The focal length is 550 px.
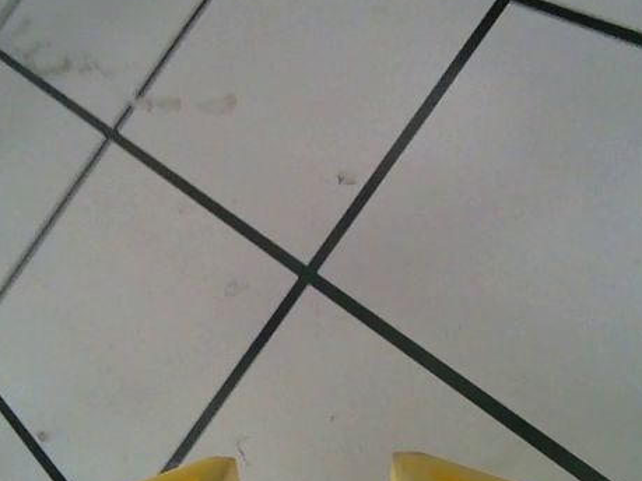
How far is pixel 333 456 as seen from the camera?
5.62 inches

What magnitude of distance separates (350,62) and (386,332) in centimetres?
8.7

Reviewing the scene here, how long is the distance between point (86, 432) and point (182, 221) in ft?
0.246

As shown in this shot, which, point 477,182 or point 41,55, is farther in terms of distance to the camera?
point 41,55

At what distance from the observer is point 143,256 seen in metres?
0.184

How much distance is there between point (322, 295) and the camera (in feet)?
0.518

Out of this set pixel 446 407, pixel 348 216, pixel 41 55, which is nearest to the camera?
pixel 446 407

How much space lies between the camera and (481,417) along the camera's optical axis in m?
0.134

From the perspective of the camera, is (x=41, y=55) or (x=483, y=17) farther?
(x=41, y=55)

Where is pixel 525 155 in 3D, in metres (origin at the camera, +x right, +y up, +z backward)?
(0.054, 0.022, -0.151)

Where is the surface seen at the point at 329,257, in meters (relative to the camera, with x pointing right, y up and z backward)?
(0.002, -0.005, -0.161)

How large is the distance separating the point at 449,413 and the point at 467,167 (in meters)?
0.066

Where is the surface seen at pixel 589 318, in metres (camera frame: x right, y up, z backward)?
(0.064, -0.019, -0.133)

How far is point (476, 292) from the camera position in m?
0.144

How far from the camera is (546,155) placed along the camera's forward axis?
14.9 centimetres

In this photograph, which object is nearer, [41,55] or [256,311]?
[256,311]

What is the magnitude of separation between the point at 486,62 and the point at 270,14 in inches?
3.07

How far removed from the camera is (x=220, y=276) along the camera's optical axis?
0.171m

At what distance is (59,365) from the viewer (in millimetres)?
182

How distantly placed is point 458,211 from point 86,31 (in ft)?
0.567

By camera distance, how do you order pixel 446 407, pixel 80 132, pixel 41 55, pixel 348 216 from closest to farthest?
pixel 446 407 < pixel 348 216 < pixel 80 132 < pixel 41 55

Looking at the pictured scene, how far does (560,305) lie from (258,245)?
0.283 ft

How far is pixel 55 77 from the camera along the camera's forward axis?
0.744 feet
